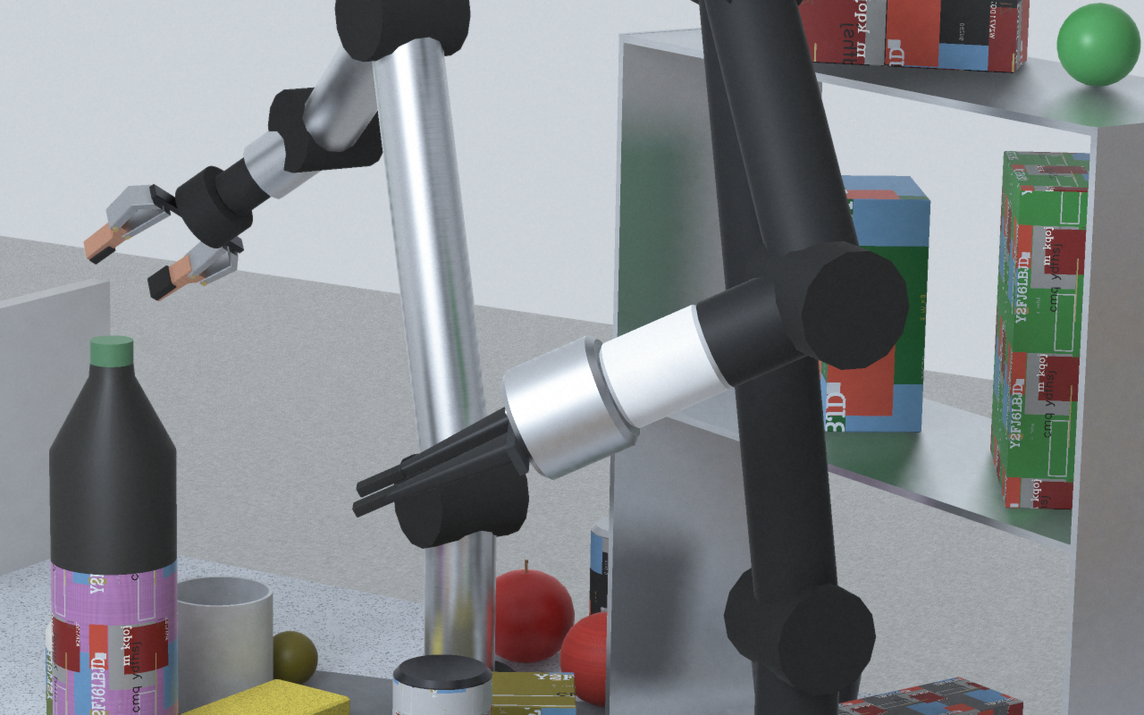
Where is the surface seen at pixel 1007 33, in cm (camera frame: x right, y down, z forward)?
(28.5, -21.2, 229.6)

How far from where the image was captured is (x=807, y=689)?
2.226 meters

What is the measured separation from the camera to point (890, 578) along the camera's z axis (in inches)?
229.01

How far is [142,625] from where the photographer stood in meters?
2.433

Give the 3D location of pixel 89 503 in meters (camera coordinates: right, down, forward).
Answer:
(-0.330, 0.100, 2.408)

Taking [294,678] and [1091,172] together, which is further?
[294,678]

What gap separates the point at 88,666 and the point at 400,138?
44.5 centimetres

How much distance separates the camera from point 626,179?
8.147 feet

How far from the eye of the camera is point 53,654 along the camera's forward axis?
246.1 cm

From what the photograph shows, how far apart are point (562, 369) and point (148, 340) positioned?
217.78 inches

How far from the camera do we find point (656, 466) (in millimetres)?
2548

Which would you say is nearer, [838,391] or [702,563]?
[838,391]

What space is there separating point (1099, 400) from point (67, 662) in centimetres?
76.6

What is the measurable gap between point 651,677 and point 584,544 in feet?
11.176

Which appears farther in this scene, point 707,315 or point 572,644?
point 572,644

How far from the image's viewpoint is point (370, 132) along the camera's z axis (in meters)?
2.909

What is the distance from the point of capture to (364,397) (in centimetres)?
702.7

